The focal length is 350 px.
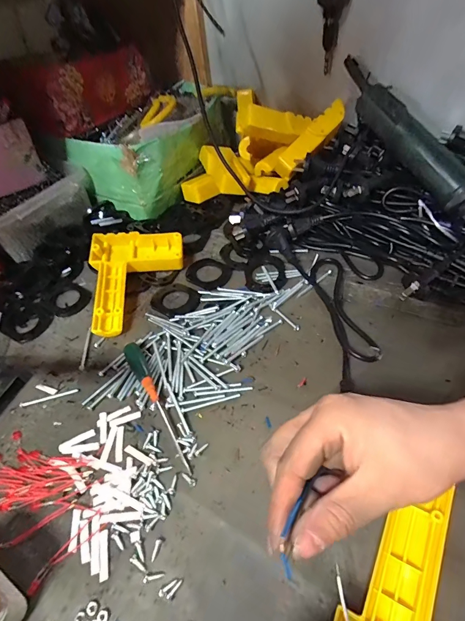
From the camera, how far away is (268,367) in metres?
0.351

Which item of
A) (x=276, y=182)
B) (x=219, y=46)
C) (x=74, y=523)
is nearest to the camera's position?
(x=74, y=523)

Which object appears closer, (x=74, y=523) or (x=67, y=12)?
(x=74, y=523)

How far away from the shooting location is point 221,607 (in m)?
0.230

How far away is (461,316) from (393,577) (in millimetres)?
260

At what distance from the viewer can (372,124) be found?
43.8 cm

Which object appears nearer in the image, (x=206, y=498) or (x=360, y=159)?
(x=206, y=498)

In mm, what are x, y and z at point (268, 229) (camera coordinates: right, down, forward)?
(50, -111, 477)

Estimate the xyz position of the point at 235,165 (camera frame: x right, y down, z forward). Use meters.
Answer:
(0.004, -0.222, 0.527)

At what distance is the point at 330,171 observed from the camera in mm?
464

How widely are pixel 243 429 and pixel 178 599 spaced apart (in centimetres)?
12.6

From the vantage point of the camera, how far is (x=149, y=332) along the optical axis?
39.4 centimetres

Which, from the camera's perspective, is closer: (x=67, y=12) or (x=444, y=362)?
(x=444, y=362)

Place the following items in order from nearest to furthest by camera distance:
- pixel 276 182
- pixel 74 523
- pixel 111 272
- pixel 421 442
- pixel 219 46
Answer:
pixel 421 442
pixel 74 523
pixel 111 272
pixel 276 182
pixel 219 46

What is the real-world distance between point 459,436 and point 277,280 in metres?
0.279

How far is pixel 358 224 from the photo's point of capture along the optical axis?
1.461ft

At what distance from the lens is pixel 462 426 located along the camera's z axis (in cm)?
17.8

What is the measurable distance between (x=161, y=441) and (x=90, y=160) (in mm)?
405

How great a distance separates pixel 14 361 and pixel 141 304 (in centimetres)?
15.0

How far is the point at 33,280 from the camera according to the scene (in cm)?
45.9

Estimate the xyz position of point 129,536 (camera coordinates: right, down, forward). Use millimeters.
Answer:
(-78, 171, 262)

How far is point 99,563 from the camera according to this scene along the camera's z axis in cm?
25.2

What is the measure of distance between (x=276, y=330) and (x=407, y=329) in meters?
0.137
